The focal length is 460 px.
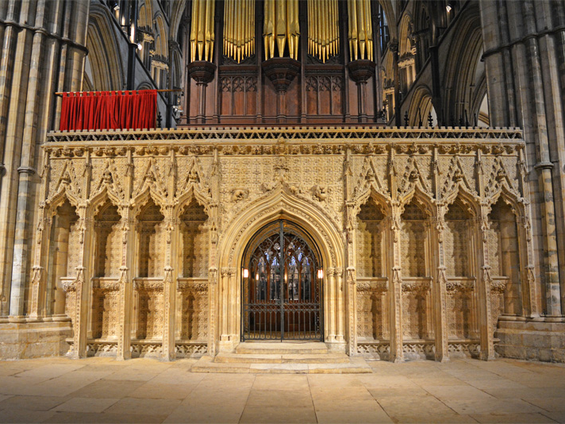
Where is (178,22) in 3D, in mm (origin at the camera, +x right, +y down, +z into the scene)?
(-5939, -10853, 26392)

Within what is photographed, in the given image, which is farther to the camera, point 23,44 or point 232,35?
point 232,35

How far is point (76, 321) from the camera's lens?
10920 mm

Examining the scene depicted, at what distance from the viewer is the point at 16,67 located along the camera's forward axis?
1140 centimetres

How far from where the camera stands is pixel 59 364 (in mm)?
9897

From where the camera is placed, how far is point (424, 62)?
21770 millimetres

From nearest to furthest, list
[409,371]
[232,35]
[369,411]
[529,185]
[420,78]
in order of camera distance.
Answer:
[369,411]
[409,371]
[529,185]
[232,35]
[420,78]

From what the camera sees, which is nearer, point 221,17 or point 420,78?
point 221,17

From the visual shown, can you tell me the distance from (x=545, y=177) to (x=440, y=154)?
244 centimetres

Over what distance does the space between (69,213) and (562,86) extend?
12569 millimetres

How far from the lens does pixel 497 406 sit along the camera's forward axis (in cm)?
641

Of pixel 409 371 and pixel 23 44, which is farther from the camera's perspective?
pixel 23 44

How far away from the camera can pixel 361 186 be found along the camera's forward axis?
11143mm

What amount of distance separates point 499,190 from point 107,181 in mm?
9537

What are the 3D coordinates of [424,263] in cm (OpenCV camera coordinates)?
(355, 128, 1157)

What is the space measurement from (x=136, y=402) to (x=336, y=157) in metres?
7.12

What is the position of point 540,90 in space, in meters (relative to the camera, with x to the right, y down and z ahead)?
(6.22, -2.92, 11.16)

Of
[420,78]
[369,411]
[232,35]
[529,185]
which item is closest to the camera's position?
[369,411]

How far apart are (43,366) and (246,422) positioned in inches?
233

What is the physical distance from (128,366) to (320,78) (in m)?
10.3

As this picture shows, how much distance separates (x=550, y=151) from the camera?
11.0 m

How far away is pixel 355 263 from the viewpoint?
11173mm

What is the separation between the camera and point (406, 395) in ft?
23.4
